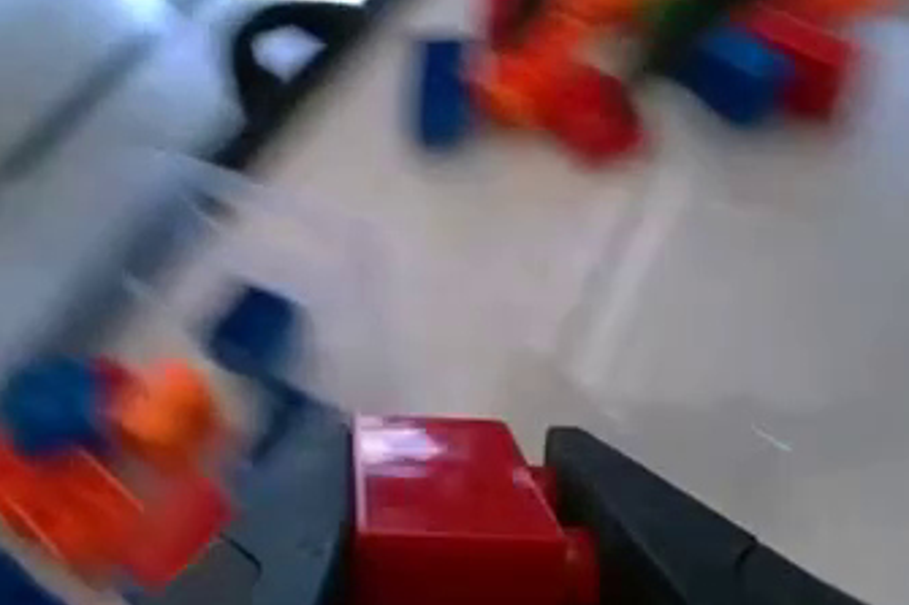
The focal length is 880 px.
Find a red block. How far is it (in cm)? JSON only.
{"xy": [462, 554], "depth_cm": 7.5}
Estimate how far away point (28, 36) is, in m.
2.253
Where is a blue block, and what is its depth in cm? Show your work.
Pixel: (739, 71)
Edge pixels: (716, 109), (759, 40)
Span in the image = √((759 − 716)² + (109 − 40)²) = 81 px
Physical span ≈ 3.6 cm
Depth = focal length × physical span ÷ span in the image = 880 × 3.6 ÷ 81 = 39.1 cm
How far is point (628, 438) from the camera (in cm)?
32.4
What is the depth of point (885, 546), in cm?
28.4
